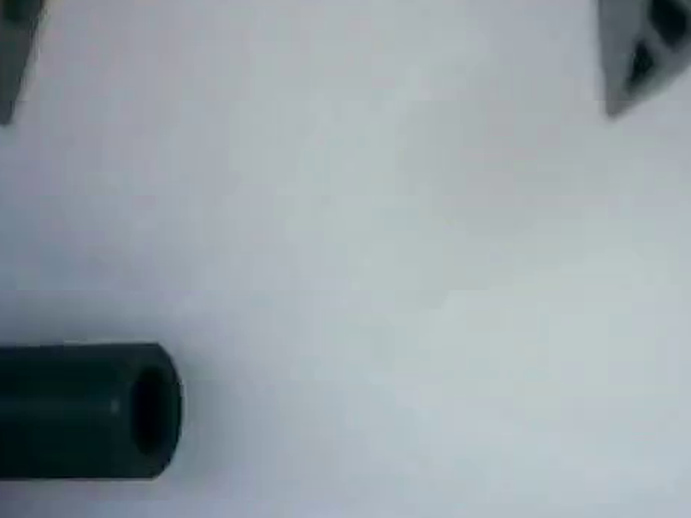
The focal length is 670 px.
The scene depth at the sleeve at pixel (39, 413) is 5 inches.
Looking through the camera, the spot at (221, 250) is about 7 inches away.
Relative to the camera, the spot at (383, 210) sits at a depth of 7 inches.
